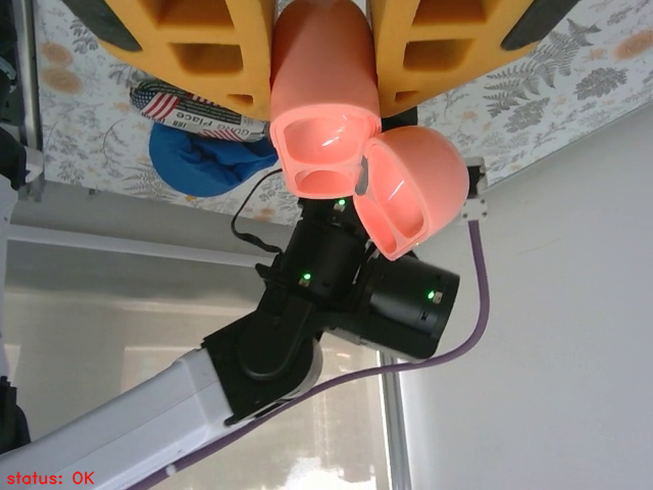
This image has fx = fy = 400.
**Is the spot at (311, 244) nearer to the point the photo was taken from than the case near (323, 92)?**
no

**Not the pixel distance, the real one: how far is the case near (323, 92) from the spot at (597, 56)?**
54.8 centimetres

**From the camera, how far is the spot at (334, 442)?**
86.2 centimetres

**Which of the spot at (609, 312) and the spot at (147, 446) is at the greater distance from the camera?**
the spot at (609, 312)

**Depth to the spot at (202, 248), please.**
86.5 centimetres

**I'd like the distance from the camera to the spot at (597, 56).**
47.1 centimetres

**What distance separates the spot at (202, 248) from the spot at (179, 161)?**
34.7 centimetres

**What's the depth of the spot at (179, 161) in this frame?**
54.8 centimetres

